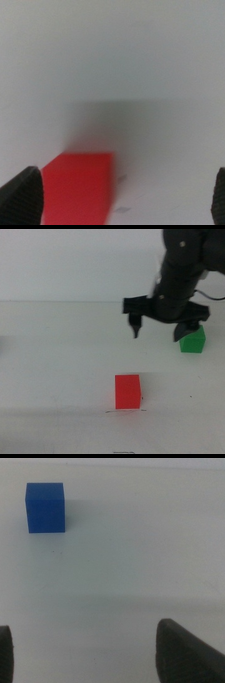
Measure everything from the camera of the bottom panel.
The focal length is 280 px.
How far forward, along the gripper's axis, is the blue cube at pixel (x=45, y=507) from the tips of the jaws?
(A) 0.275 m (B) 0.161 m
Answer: (A) 0.275 m
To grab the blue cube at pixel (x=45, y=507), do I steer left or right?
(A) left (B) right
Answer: (A) left
